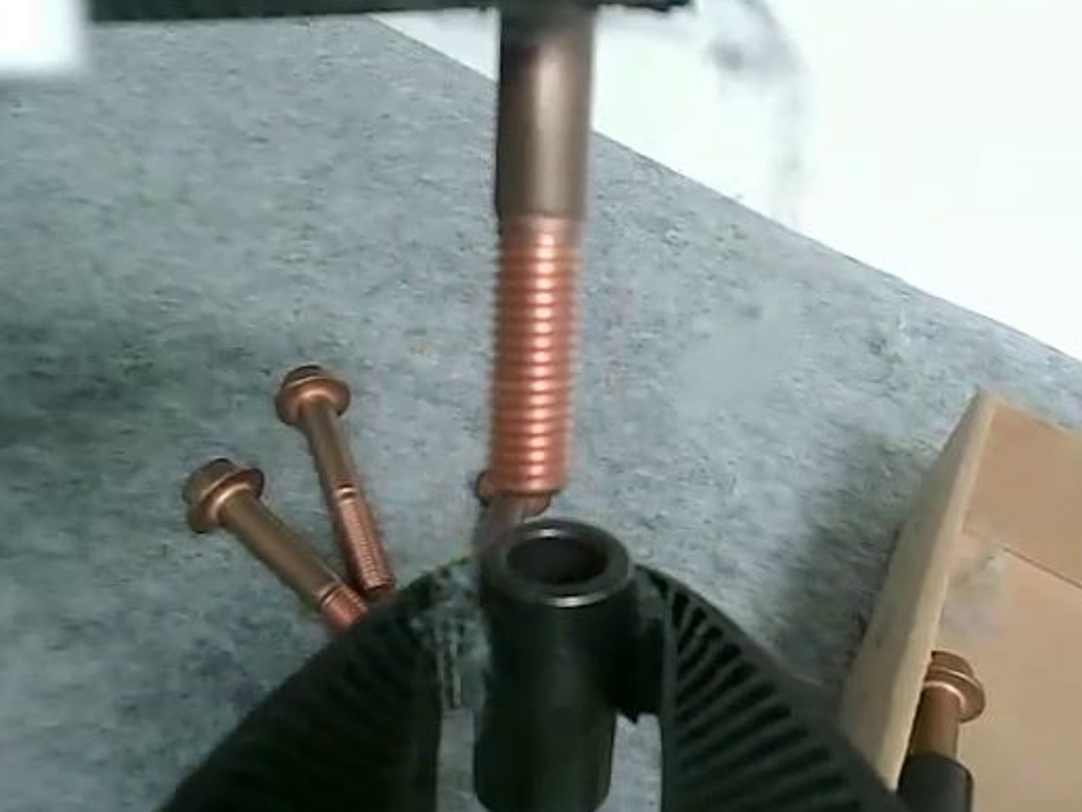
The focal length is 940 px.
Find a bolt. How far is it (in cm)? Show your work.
Location: (222, 494)
Endpoints: (190, 474), (335, 577)
Size in pixels = sqrt((335 - 190)**2 + (577 - 474)**2) = 178 px
Actual size ~ 4.7 cm
Depth = focal length * actual size / size in pixels = 940 * 4.7 / 178 = 24.8 cm
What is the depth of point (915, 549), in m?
0.260
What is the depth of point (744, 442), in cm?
33.7
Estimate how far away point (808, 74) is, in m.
0.463
